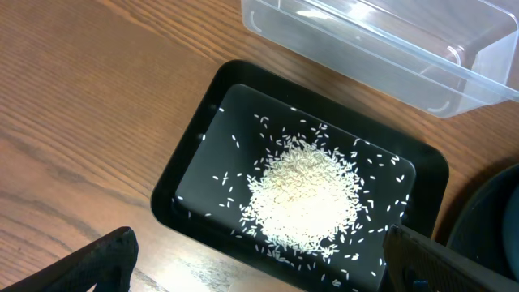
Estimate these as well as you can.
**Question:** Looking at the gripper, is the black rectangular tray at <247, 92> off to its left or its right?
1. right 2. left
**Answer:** 2. left

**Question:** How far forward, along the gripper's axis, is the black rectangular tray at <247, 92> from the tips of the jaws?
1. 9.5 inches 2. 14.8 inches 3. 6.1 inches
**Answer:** 1. 9.5 inches

